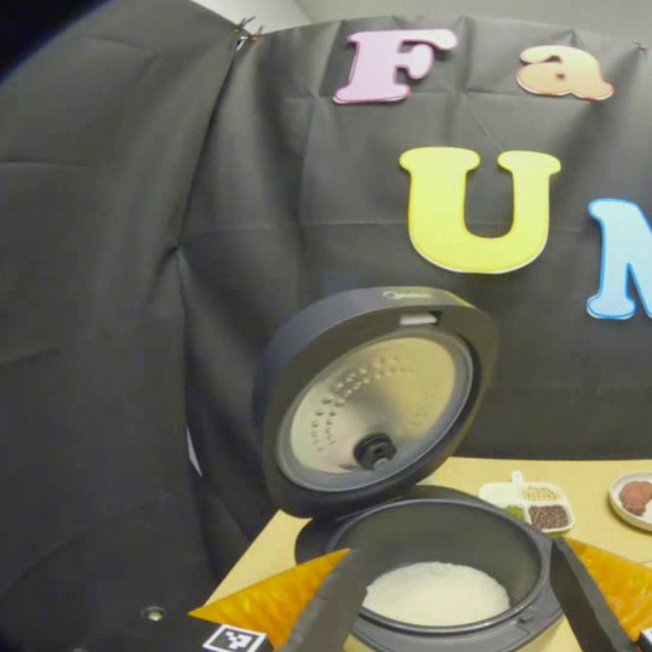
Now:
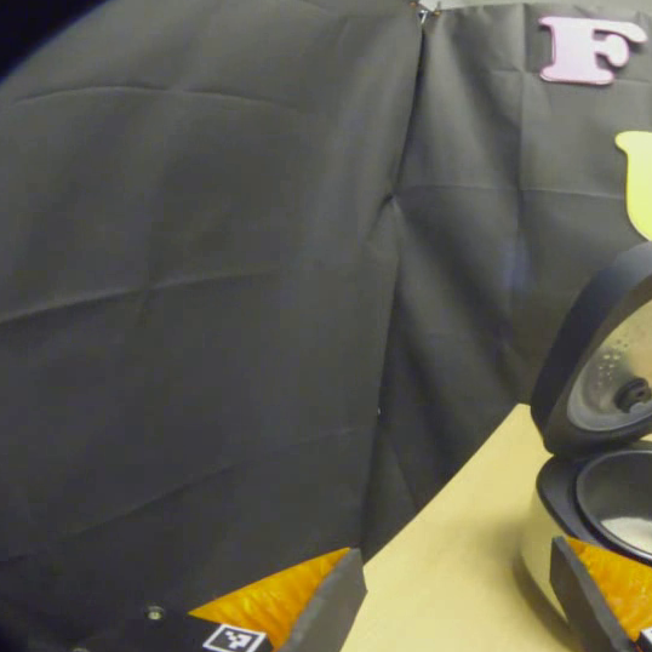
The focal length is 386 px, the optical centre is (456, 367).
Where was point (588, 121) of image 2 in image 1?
[373, 143]
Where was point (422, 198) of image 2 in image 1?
[204, 246]
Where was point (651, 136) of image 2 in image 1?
[438, 150]
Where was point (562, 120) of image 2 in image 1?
[347, 145]
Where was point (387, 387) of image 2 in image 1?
[200, 444]
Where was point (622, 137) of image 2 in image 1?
[407, 156]
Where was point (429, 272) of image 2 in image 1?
[216, 322]
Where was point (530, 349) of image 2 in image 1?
hidden
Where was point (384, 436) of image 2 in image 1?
[211, 494]
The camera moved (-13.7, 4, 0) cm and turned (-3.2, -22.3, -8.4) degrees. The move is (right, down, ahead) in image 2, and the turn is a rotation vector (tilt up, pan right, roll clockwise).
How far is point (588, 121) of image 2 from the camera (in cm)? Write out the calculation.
In image 1: (373, 143)
Lens distortion: too large to triangulate
Estimated depth ≈ 71.0 cm
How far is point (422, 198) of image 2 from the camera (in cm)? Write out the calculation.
In image 1: (204, 246)
Lens distortion: too large to triangulate
Estimated depth ≈ 88.4 cm
